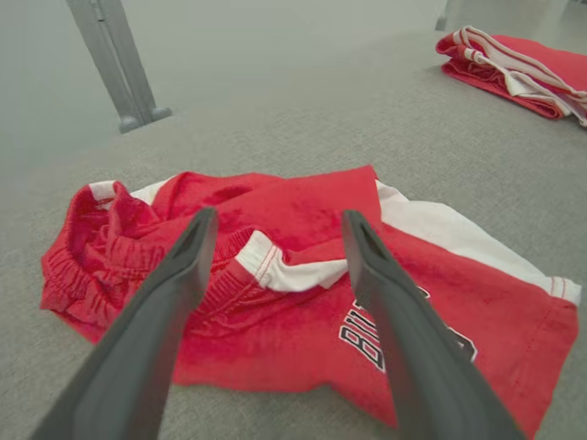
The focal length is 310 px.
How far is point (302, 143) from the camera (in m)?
0.316
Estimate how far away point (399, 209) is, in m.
0.225
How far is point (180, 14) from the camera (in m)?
0.563
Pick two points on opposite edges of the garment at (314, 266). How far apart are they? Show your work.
Real size ~ 13.2 cm
Edges: (291, 390), (333, 173)
Size in the image = sqrt((333 - 291)**2 + (390 - 173)**2) = 221 px
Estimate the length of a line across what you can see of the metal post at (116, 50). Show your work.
Real size ~ 7.7 cm
Edges: (93, 60), (134, 43)
Size in the image = sqrt((134 - 93)**2 + (60 - 43)**2) = 44 px
